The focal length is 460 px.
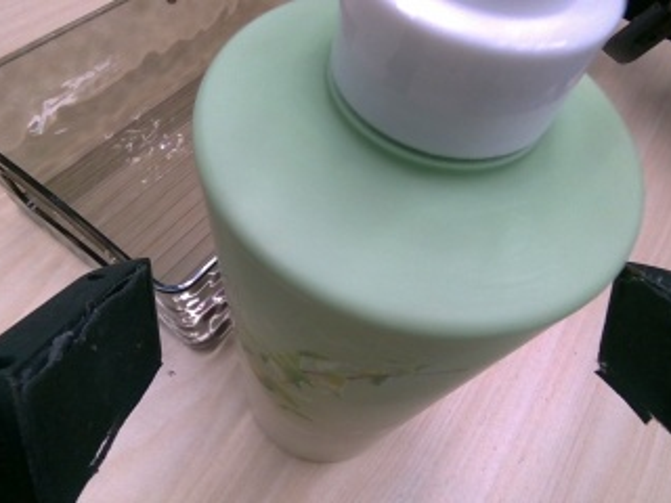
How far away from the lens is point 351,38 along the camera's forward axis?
6.1 centimetres

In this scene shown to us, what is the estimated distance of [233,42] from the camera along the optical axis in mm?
82

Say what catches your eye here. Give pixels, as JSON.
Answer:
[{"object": "clear brownish plastic tray", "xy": [84, 158]}]

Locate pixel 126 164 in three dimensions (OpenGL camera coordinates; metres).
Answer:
(-0.133, 0.055, -0.289)

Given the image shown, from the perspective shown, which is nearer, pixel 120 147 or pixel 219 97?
pixel 219 97

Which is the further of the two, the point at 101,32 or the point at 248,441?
the point at 101,32

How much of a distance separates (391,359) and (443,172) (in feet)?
0.10

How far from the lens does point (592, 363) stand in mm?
256

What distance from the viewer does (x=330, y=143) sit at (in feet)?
0.23

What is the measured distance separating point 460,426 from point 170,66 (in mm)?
287

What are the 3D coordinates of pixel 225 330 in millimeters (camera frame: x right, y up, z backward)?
(-59, -42, -244)

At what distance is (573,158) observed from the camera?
0.08 meters

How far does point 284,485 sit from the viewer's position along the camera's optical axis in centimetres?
21.2

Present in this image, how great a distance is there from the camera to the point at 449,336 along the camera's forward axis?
64 mm

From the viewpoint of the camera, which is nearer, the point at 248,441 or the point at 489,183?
the point at 489,183

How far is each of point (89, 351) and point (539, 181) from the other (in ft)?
0.25

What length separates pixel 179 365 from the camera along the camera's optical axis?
0.766ft

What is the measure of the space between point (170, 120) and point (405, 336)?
293 mm
